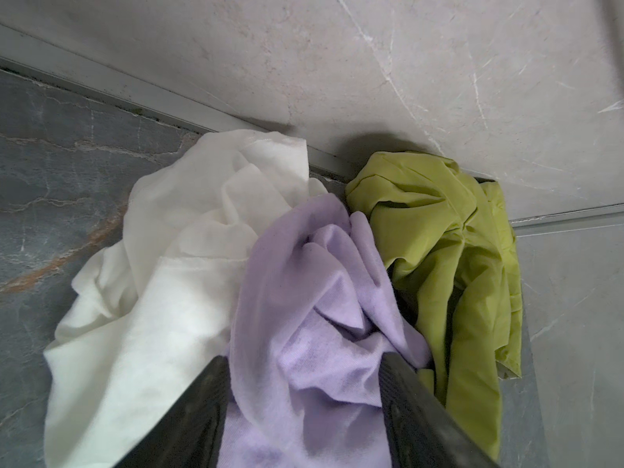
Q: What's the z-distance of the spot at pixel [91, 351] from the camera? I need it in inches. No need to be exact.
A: 5 inches
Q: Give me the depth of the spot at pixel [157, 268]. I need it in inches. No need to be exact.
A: 5 inches
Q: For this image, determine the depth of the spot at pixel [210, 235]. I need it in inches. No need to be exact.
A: 6 inches
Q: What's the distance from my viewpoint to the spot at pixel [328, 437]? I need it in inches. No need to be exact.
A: 5 inches
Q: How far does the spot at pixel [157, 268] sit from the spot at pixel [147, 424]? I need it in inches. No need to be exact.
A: 3 inches
